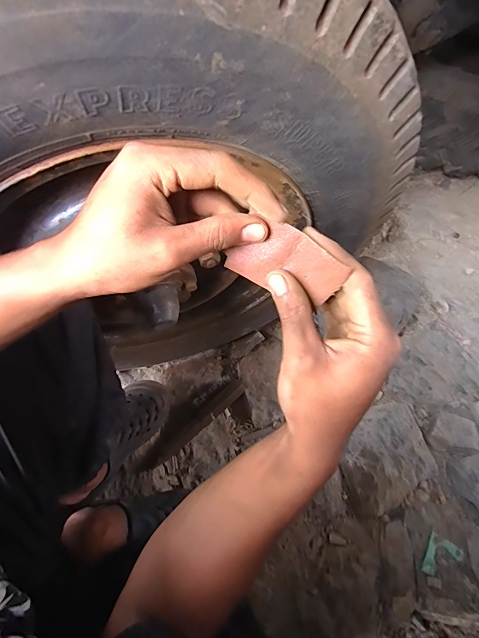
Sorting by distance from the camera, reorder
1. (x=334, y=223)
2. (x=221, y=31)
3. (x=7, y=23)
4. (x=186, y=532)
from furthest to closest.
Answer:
(x=334, y=223) > (x=186, y=532) > (x=221, y=31) > (x=7, y=23)

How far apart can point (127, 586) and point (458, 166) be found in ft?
3.79

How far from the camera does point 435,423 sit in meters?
0.76

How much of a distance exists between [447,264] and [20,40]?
38.99 inches

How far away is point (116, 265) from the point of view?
0.661 feet

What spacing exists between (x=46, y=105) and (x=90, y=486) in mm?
588

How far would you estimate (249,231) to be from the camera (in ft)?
0.71

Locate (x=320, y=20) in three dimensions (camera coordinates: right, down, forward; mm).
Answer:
(54, -199, 232)

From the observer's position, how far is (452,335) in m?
0.84

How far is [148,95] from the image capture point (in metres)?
0.23

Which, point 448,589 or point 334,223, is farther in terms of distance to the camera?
point 448,589

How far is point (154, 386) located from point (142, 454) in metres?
0.13

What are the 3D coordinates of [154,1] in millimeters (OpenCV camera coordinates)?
(-46, -174, 190)

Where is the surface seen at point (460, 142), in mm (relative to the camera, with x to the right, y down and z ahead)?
(563, -451, 885)

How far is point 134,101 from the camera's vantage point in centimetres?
23.1

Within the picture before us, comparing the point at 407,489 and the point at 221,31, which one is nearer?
the point at 221,31

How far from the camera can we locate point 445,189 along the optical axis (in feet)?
3.33

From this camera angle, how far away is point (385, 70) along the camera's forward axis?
284 millimetres

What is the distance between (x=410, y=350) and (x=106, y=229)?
0.80 metres

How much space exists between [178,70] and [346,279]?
0.561 ft

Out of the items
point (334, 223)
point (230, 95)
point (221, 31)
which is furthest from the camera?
point (334, 223)

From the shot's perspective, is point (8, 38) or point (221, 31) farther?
point (221, 31)

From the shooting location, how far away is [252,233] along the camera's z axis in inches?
8.63
